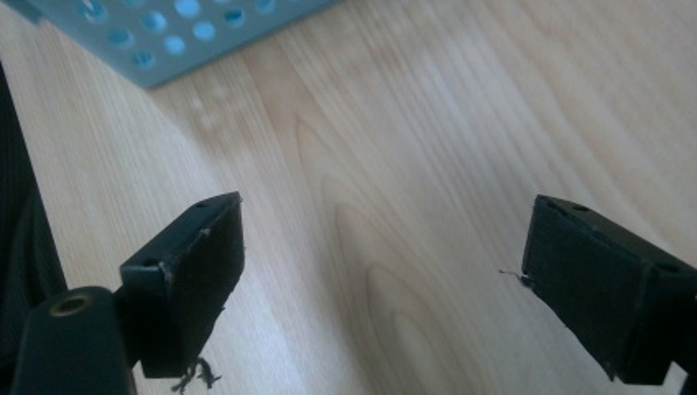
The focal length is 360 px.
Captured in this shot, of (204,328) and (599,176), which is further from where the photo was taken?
(599,176)

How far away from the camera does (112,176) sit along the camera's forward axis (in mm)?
170

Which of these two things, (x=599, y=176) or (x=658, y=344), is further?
(x=599, y=176)

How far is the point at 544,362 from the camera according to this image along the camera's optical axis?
14.1 centimetres

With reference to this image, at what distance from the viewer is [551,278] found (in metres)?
0.09

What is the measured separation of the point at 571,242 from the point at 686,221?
11.7 cm

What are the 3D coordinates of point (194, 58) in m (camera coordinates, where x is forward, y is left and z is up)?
(0.171, 0.073, 0.067)

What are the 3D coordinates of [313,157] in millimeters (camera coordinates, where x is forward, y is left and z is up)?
(166, 16, 19)

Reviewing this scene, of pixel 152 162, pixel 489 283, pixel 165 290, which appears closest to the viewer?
pixel 165 290

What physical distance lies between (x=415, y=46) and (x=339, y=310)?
5.12 inches

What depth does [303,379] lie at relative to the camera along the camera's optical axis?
145mm

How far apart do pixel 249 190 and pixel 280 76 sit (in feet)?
0.19

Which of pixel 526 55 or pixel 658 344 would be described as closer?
pixel 658 344

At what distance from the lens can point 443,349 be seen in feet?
0.47

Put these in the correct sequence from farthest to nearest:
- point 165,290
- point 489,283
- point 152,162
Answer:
point 152,162
point 489,283
point 165,290

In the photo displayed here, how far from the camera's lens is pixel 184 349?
68mm

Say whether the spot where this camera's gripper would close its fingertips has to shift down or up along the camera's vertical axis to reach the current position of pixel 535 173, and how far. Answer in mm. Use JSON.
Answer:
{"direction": "up", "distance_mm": 19}

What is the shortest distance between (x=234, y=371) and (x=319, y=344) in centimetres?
3.7

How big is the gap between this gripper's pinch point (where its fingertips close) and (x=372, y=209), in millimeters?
47

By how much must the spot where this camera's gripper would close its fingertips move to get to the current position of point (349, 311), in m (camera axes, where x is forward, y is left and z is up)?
(0.038, 0.008, -0.039)

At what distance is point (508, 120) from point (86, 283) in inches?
8.10

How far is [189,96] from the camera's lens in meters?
0.18

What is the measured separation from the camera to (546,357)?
14.2cm

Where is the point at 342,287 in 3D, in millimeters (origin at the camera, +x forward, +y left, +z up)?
(152, 2, -38)

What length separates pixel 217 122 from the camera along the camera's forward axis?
0.568 ft

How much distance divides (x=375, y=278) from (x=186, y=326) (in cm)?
9.5

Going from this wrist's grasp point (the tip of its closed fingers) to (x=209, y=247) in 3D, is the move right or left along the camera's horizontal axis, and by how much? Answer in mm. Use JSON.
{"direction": "left", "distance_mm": 39}
